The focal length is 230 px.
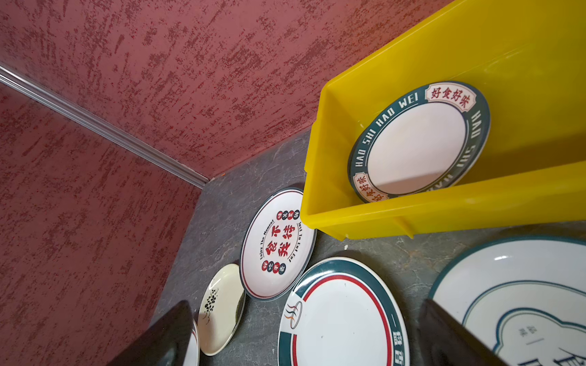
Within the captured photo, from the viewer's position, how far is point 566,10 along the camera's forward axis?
9.51 inches

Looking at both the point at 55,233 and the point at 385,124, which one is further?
the point at 55,233

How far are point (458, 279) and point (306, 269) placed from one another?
210mm

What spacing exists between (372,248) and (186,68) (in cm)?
51.4

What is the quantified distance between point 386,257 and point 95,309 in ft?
2.619

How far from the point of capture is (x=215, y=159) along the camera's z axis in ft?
2.689

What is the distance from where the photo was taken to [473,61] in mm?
304

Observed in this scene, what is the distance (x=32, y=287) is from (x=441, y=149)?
0.921 metres

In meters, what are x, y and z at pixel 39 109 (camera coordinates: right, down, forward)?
(-0.710, -0.194, 0.671)

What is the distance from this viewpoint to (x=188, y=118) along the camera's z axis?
0.663 meters

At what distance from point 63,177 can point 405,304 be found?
2.927 ft

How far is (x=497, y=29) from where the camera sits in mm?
269

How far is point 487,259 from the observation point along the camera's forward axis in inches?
8.16

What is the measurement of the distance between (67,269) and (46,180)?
0.233 metres

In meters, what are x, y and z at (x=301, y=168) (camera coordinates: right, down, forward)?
(0.020, -0.031, 0.510)

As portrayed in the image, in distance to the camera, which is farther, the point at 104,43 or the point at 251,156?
the point at 251,156

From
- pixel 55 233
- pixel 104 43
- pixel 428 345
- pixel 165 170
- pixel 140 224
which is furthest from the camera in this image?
pixel 165 170

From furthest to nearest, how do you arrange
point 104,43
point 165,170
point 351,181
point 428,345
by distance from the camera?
1. point 165,170
2. point 104,43
3. point 351,181
4. point 428,345

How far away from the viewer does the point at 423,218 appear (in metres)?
0.224

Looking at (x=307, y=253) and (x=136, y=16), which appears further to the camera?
(x=136, y=16)

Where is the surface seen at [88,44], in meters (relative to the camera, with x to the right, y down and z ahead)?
(-0.442, -0.281, 0.515)

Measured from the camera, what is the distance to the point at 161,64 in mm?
521

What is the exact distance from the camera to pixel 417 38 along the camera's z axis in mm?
299
